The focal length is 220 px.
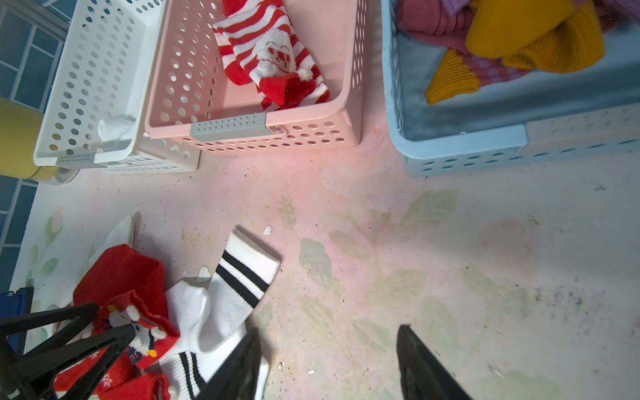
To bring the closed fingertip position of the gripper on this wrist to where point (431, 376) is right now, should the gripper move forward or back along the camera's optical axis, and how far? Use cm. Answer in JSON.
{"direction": "back", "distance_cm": 2.9}

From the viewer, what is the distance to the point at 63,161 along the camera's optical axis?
0.882 ft

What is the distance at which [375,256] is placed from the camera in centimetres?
21.2

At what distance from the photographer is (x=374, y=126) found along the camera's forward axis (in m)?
0.234

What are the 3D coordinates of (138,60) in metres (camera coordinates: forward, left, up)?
(0.397, 0.325, 0.242)

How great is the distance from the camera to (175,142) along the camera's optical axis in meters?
0.274

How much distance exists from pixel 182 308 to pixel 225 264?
7.1cm

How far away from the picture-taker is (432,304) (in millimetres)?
190

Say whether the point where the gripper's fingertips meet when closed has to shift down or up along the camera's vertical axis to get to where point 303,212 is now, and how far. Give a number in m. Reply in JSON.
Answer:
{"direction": "up", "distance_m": 0.044}

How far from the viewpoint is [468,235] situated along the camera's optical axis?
0.190 metres

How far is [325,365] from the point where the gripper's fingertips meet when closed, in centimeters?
14.5

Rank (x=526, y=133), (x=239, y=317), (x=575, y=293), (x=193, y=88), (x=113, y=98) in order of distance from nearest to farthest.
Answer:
1. (x=526, y=133)
2. (x=575, y=293)
3. (x=239, y=317)
4. (x=193, y=88)
5. (x=113, y=98)

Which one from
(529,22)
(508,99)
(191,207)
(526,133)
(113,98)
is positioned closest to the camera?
(526,133)

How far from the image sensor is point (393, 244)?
209 mm

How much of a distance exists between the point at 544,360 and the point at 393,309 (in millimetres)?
106

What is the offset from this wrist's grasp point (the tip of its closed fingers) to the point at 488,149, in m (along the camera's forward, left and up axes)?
(0.025, -0.089, 0.079)

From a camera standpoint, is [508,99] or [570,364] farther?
[508,99]

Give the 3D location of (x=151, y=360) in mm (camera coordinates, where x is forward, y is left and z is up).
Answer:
(261, 199, -168)

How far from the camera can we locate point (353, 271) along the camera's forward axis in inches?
8.55

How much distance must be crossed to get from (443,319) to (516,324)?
0.050 meters

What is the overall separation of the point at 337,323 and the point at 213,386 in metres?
0.165

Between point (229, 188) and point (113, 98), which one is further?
point (113, 98)

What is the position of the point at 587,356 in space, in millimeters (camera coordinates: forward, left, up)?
(153, -183, -96)

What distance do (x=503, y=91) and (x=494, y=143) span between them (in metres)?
0.121

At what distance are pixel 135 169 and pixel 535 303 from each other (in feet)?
1.527

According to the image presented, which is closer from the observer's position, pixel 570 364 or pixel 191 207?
pixel 570 364

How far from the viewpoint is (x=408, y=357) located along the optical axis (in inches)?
3.13
